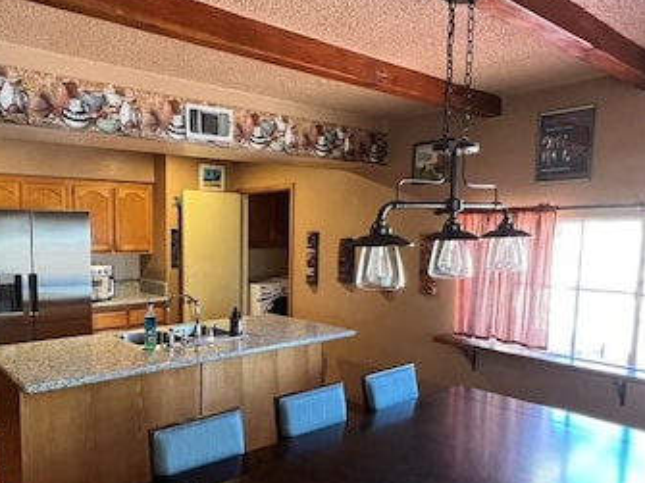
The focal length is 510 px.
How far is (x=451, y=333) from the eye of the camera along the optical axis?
4.03 meters

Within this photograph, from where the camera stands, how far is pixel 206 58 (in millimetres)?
2685

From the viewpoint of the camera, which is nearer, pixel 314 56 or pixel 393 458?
pixel 393 458

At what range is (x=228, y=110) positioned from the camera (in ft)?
10.8

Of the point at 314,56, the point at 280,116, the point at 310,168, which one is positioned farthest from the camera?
the point at 310,168

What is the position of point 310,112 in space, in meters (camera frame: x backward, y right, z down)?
(-3.88, -0.14, -0.93)

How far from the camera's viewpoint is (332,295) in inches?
188

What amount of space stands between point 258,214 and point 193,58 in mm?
3286

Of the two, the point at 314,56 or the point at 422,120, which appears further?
the point at 422,120

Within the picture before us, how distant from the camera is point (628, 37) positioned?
2866mm

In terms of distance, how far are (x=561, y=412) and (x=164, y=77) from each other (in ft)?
8.97

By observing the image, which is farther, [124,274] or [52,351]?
[124,274]

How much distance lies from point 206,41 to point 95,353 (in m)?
1.77

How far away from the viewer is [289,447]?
2023 millimetres

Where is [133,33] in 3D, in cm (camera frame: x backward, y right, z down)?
(-226, -88, -95)

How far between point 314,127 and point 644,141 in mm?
1903

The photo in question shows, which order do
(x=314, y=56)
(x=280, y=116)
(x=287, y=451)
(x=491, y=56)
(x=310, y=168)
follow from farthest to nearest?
1. (x=310, y=168)
2. (x=280, y=116)
3. (x=491, y=56)
4. (x=314, y=56)
5. (x=287, y=451)

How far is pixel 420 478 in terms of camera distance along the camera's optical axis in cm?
187

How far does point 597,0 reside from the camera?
238 centimetres

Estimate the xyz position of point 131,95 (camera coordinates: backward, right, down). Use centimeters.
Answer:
(-280, -111, -84)

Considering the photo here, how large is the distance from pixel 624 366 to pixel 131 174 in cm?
418

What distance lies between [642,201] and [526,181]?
63cm

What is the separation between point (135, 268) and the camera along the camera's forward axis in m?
5.37
